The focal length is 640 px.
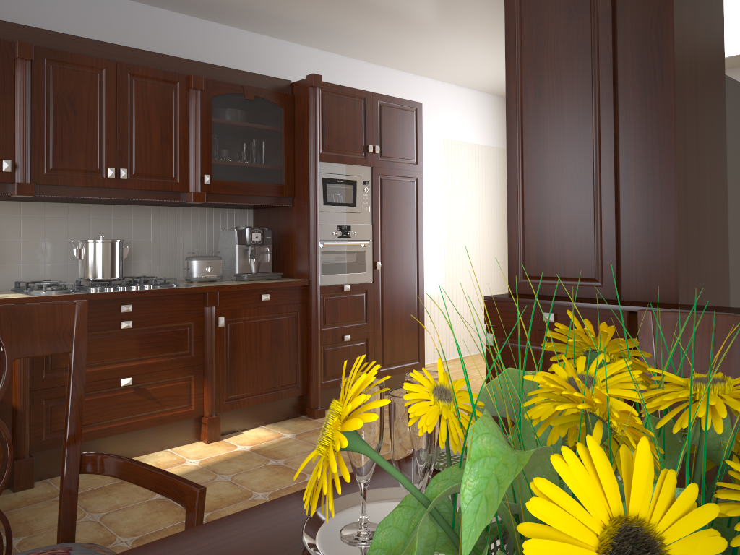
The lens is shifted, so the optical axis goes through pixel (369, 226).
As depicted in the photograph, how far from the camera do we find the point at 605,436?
0.29 metres

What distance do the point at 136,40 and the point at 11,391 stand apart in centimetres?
206

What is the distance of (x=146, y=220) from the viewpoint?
3.74m

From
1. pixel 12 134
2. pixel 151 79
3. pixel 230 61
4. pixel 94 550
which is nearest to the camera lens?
pixel 94 550

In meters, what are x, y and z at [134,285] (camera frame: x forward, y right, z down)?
(3.14, -1.15, 0.29)

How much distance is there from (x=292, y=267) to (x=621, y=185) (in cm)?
208

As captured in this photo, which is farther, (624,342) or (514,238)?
(514,238)

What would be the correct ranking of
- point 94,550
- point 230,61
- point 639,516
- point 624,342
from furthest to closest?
point 230,61 > point 94,550 > point 624,342 > point 639,516

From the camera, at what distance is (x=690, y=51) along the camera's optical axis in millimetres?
2489

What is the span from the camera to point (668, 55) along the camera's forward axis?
2392 millimetres

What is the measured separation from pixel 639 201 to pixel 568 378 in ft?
7.56

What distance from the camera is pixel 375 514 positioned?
658mm

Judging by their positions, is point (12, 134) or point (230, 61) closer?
point (12, 134)

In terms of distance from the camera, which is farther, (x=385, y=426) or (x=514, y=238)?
(x=385, y=426)

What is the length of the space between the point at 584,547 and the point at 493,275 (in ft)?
19.7

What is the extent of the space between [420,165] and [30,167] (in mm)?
2530

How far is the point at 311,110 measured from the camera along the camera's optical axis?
379 centimetres

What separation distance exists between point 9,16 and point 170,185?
1.17m

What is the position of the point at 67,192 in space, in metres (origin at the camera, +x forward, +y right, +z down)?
(3.01, -1.42, -0.16)

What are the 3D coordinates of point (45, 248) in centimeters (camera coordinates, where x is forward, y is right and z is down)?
(335, -170, 11)

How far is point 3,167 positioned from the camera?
2.80 metres

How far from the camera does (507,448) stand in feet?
1.00

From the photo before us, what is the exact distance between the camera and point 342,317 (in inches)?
158
